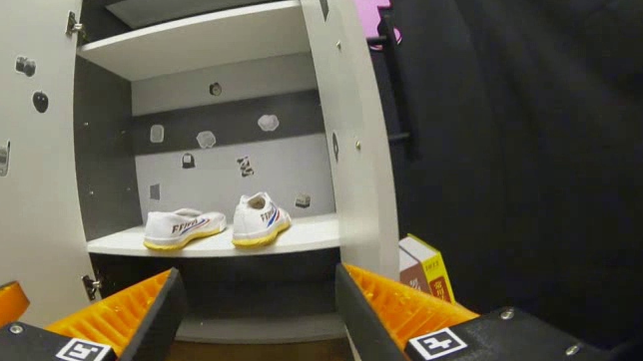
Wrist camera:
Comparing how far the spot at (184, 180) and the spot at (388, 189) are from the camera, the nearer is the spot at (388, 189).
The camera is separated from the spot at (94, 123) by 560 mm.
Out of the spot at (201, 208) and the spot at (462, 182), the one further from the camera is the spot at (462, 182).
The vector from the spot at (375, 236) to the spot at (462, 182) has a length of 819 mm.
